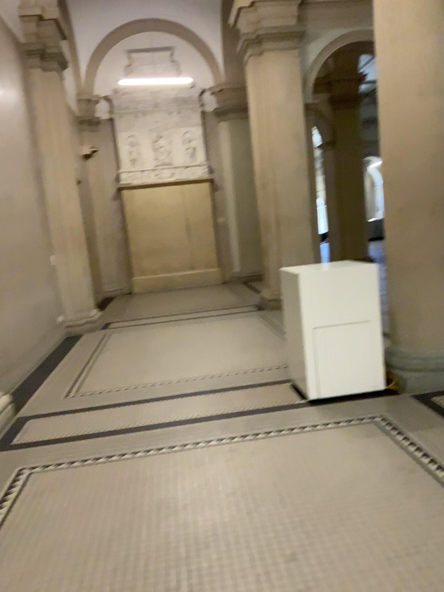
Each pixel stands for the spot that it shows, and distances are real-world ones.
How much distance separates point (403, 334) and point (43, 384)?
132 inches

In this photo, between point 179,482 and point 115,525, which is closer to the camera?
point 115,525

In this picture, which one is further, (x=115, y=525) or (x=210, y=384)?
(x=210, y=384)

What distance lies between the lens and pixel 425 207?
3798 mm

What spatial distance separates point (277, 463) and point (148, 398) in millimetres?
1656

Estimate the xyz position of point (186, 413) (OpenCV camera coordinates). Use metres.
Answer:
(-0.27, 0.90, 3.91)

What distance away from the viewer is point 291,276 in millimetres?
3822

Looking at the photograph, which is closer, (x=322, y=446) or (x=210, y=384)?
(x=322, y=446)

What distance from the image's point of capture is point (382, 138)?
3.85 metres

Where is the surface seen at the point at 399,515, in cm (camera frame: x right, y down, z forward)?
(82, 101, 232)

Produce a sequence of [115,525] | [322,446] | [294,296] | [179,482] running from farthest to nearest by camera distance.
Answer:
[294,296], [322,446], [179,482], [115,525]

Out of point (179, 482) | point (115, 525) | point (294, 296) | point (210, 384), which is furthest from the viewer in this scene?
point (210, 384)

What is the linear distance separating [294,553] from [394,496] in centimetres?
65

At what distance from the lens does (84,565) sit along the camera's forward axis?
2.21 m

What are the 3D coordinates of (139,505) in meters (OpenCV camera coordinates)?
(-0.43, 1.10, 2.65)

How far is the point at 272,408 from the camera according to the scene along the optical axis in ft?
12.6

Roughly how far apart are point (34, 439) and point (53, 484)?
792 millimetres

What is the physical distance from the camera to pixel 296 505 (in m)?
2.48

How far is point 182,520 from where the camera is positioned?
2475 millimetres

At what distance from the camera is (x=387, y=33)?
3718 millimetres

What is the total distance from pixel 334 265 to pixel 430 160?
1.04m

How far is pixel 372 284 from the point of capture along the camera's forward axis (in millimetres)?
3821

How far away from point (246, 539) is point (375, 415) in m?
1.56
